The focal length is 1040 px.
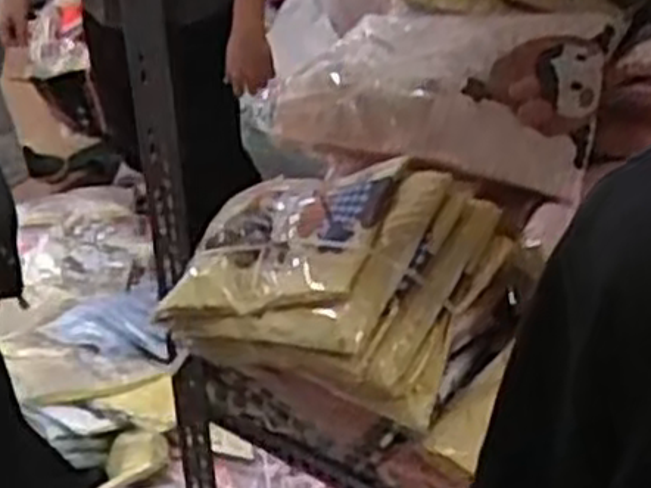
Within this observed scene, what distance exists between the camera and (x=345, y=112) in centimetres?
103.5

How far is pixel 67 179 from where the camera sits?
276.6cm

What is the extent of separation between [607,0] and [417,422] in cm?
47.7

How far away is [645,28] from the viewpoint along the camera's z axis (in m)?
1.019

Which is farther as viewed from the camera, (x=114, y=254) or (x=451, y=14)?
(x=114, y=254)

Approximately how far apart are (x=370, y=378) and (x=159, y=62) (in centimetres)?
34.4

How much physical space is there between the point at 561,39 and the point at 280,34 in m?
1.942

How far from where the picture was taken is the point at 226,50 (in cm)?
175.7

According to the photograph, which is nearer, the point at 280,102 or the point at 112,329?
the point at 280,102

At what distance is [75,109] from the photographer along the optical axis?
282.1 centimetres

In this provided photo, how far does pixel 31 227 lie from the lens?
2298 millimetres

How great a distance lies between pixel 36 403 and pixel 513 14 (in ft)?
3.613

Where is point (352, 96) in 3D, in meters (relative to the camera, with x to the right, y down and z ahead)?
(0.027, -0.147, 1.038)

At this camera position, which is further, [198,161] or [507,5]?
[198,161]

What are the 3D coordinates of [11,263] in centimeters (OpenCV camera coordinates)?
(-31.1, 1.9, 102.4)

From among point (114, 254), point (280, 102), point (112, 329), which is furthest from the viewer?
point (114, 254)

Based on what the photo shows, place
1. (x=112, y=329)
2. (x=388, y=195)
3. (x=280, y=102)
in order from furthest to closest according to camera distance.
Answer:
(x=112, y=329) → (x=280, y=102) → (x=388, y=195)

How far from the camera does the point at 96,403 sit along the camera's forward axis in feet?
5.947

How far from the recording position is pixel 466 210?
916 mm

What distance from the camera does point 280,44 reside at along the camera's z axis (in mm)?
2884

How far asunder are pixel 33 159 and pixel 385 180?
6.618 ft

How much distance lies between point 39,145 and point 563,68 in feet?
6.681

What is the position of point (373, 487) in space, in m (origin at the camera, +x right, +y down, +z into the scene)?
(0.044, 0.224, 0.970)
